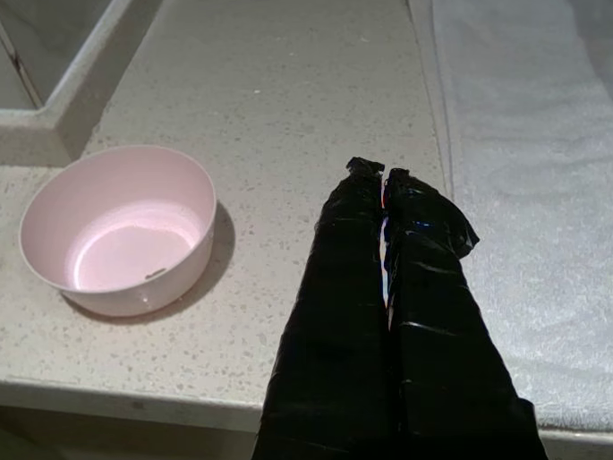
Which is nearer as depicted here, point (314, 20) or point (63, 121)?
point (63, 121)

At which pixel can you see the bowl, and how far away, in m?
(120, 231), 0.402 m

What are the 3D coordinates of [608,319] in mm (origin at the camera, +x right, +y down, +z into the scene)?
(178, 53, 337)

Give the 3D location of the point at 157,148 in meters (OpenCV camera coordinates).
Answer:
(-0.100, -0.055, 0.393)

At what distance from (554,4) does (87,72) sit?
42.3cm

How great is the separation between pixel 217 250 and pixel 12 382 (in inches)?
5.72

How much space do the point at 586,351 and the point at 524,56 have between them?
11.08 inches

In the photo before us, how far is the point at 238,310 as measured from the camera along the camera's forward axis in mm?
364

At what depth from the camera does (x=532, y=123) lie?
1.460 feet

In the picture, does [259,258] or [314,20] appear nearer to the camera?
[259,258]

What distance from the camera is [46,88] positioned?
0.43 meters

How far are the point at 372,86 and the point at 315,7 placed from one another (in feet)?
0.45

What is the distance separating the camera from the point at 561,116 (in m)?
0.45

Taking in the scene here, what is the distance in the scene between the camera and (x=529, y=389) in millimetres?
316

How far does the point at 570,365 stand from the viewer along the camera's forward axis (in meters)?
0.32

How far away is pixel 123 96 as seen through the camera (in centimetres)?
50.2

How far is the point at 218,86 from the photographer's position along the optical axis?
19.85 inches
